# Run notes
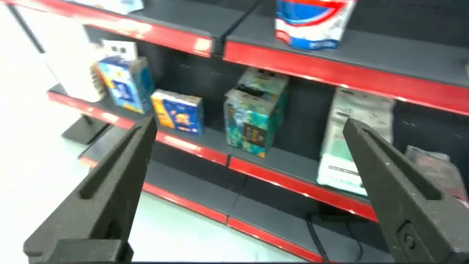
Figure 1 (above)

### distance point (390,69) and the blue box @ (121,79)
75.4 cm

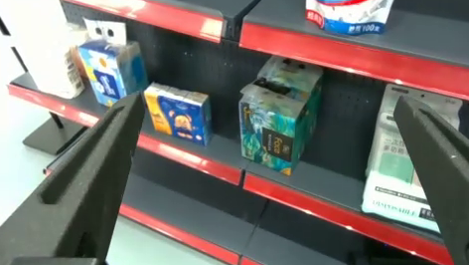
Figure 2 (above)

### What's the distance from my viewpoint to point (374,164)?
70.2 cm

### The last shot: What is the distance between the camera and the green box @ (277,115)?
65.4 cm

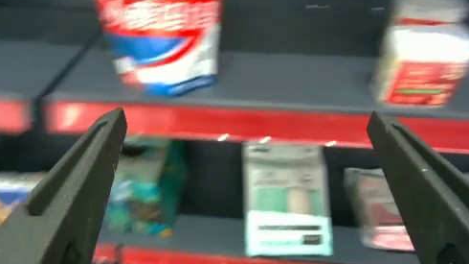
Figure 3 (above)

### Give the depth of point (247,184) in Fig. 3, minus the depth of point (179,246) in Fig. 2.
-45.3 cm

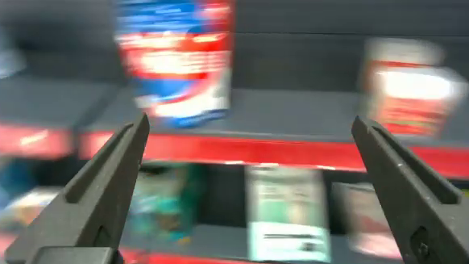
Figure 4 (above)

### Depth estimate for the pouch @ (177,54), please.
36.4 cm

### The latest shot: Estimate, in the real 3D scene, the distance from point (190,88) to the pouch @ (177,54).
4.9 cm

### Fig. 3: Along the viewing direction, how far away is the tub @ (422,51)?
33.9 cm

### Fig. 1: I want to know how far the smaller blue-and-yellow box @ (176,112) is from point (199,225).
56.5 cm

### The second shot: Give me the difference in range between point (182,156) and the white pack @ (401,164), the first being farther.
15.2 cm

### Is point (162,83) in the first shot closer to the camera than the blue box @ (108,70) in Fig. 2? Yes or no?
no

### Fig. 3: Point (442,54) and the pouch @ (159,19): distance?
30.9 cm

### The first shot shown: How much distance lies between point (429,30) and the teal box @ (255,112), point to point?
41.8 cm

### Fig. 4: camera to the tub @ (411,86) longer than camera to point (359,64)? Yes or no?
no

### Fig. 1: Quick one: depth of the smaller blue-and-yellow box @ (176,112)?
77.4 cm

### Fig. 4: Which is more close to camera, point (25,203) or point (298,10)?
point (298,10)

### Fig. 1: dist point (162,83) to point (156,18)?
52.9 cm

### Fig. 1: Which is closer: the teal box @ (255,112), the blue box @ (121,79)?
the teal box

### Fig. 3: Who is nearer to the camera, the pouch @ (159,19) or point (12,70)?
the pouch @ (159,19)

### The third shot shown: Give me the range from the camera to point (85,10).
60.3 cm

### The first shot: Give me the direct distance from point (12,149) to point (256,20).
161.5 cm

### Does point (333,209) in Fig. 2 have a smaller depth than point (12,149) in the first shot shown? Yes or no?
yes

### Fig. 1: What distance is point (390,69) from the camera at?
41.6 cm

